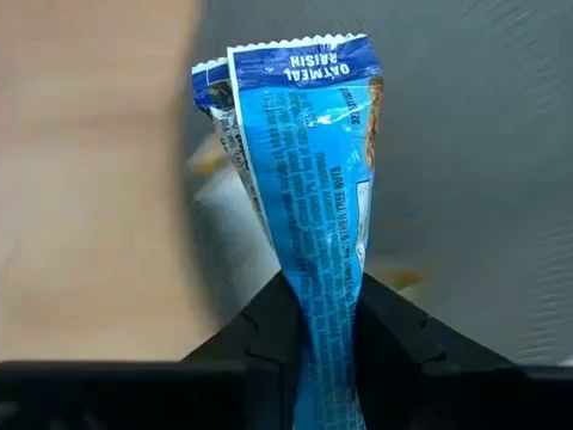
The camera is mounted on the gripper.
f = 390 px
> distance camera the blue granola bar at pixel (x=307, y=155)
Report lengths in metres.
0.074 metres
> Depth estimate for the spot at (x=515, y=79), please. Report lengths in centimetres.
17.5 centimetres
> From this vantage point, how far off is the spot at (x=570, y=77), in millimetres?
183 millimetres
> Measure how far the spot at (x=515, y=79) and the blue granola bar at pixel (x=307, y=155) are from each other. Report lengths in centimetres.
15.2 centimetres
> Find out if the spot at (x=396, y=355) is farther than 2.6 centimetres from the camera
Yes
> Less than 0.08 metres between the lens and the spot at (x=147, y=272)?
No
